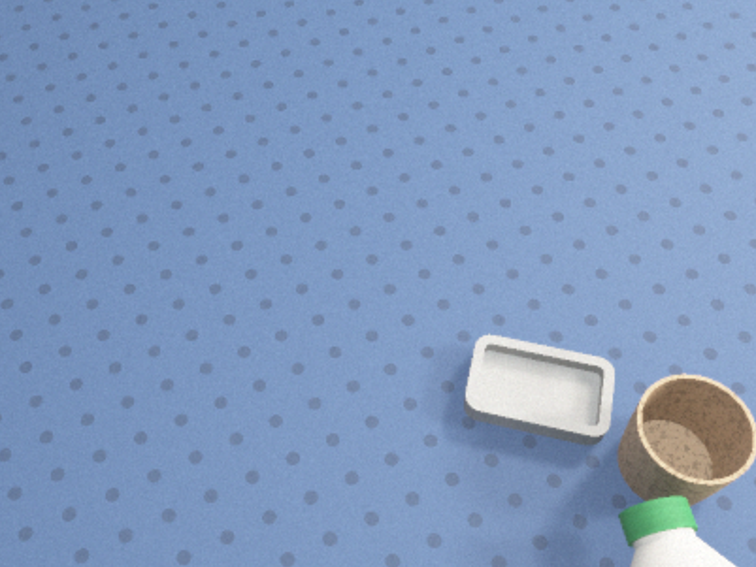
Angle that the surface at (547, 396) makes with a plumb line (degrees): 90
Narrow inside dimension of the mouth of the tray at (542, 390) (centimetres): 3
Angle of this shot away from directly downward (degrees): 31
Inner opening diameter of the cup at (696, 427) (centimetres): 5
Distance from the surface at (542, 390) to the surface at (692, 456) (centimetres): 8
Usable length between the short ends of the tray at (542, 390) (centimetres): 6
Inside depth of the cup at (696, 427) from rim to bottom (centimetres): 4
